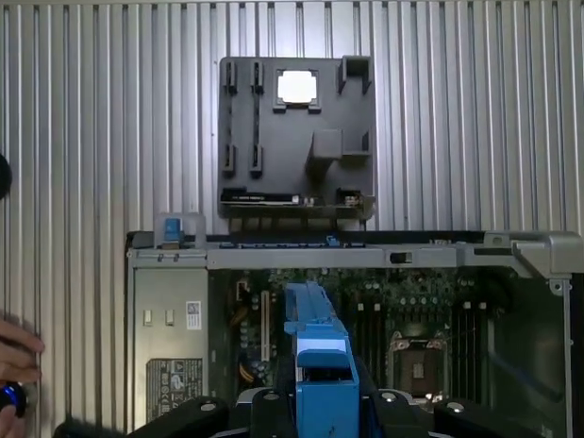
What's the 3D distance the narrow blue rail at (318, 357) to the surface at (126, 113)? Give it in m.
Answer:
Around 0.49 metres.
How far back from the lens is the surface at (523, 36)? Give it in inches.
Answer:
Around 20 inches.
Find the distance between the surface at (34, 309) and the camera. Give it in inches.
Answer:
Around 19 inches.
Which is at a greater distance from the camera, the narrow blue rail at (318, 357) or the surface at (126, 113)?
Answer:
The surface at (126, 113).
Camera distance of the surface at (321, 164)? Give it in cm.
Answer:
Around 40 centimetres.
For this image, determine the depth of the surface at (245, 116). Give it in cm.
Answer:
Around 49 centimetres.
